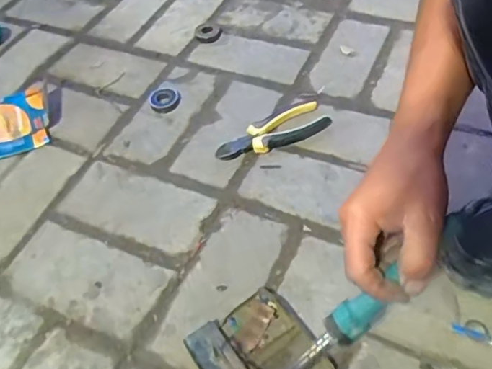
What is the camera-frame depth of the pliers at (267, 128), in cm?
68.4
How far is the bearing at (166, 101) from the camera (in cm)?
73.8
